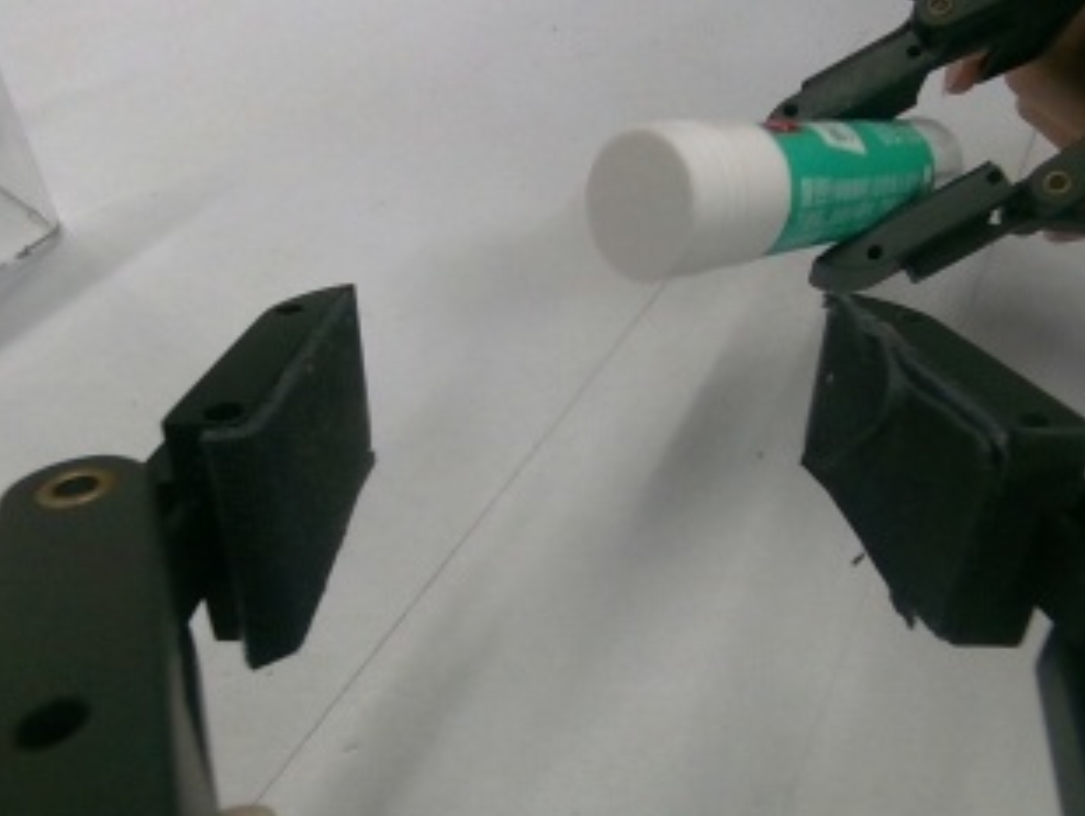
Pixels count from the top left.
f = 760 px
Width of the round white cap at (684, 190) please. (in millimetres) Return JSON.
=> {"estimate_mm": 24}
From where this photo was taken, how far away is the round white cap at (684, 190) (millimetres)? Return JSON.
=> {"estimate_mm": 122}
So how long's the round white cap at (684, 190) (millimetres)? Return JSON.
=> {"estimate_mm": 35}
